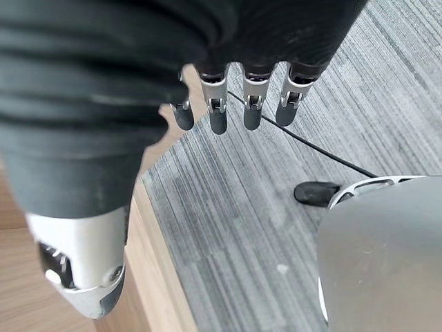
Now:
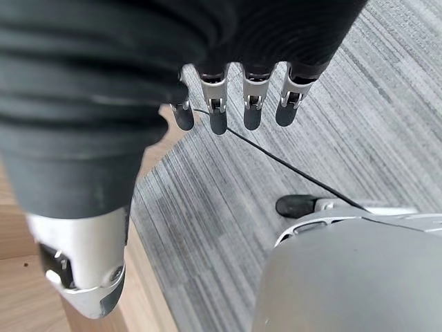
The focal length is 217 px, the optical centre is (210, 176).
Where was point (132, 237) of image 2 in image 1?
[147, 214]
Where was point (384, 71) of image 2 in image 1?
[421, 55]
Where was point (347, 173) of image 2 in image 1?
[373, 161]
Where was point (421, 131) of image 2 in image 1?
out of view
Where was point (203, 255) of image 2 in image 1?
[217, 236]
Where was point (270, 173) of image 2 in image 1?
[290, 158]
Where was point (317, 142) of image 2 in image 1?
[343, 127]
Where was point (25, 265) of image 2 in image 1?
hidden
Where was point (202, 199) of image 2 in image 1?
[218, 181]
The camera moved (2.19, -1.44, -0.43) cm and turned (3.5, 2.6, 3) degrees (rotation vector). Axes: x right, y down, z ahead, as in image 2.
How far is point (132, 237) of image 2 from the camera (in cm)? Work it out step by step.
Same point in image 1: (147, 214)
Lens distortion: small
Without the rotation = (147, 214) rotated by (-3.5, -2.6, -3) degrees = (138, 232)
Disparity in x = 138 - 132 = 6 px, too small to triangulate
Estimated depth ≈ 67.9 cm
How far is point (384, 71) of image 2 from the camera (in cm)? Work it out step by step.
Same point in image 1: (421, 55)
Lens distortion: too large to triangulate
Estimated depth ≈ 54.2 cm
